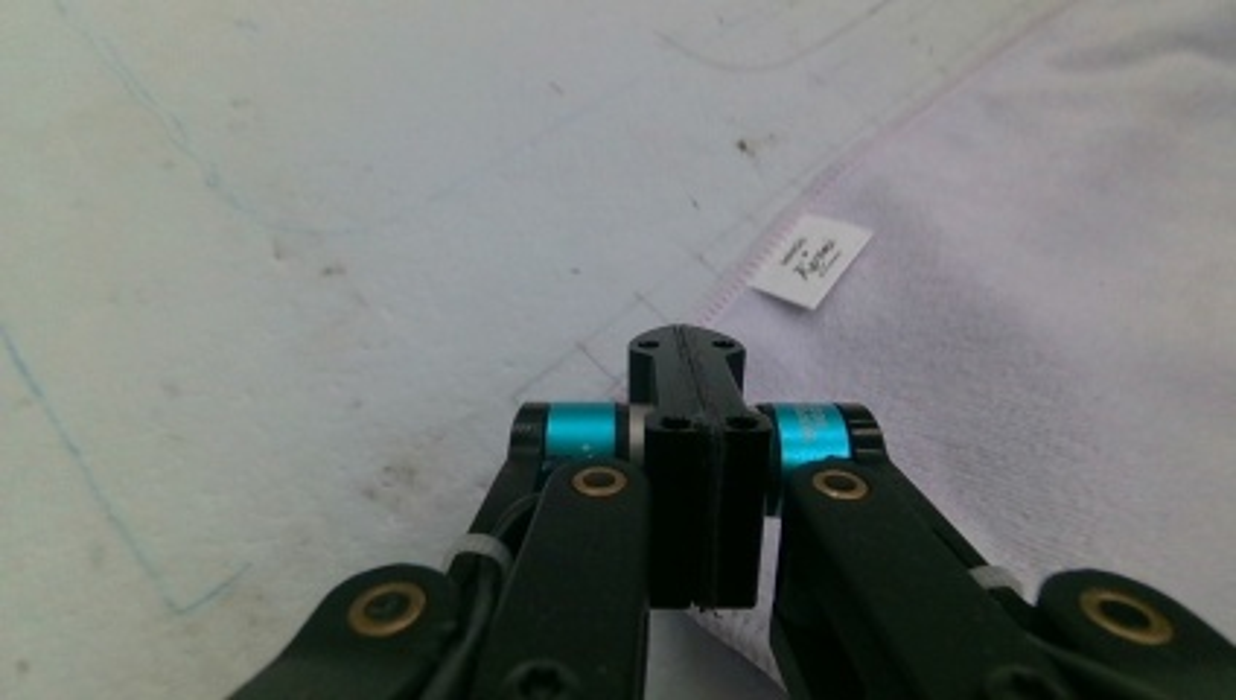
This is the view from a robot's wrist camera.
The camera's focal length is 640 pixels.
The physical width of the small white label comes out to 0.017 m.
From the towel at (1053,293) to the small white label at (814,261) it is 0.064 m.
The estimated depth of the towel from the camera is 0.164 m.
